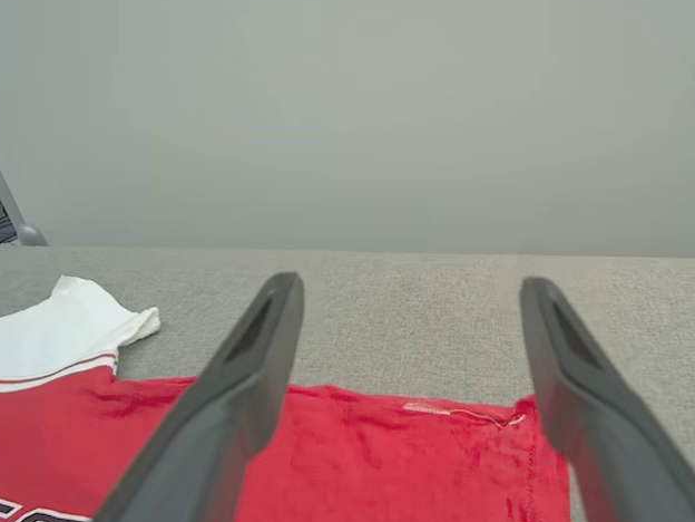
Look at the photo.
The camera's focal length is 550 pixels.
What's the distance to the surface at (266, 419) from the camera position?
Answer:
~87 millimetres
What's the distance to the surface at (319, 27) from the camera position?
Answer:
~598 millimetres
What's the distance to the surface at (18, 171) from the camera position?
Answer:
~842 millimetres
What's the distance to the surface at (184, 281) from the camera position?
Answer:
~465 millimetres
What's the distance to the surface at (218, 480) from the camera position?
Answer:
~71 millimetres
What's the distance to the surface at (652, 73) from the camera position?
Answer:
~532 millimetres
